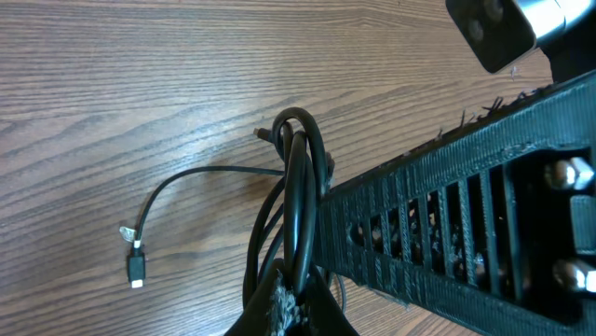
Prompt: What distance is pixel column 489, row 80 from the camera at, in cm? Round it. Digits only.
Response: 47

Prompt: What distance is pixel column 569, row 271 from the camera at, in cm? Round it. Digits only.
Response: 6

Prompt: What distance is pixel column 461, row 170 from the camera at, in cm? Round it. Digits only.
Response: 7

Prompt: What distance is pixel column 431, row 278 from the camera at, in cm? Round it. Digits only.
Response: 7

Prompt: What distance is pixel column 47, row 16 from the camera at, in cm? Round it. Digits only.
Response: 24

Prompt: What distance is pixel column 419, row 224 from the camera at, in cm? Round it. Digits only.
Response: 8

